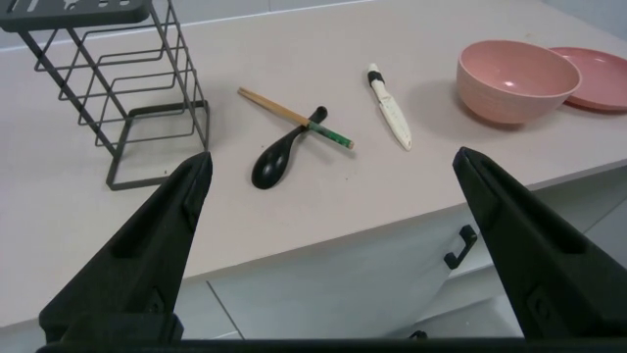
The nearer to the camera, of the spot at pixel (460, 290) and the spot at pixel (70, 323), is the spot at pixel (70, 323).
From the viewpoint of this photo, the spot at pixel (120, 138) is 430 millimetres away.
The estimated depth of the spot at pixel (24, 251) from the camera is 326 millimetres.
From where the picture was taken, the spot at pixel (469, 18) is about 708 millimetres away.
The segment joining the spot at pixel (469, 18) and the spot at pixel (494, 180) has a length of 762 millimetres.
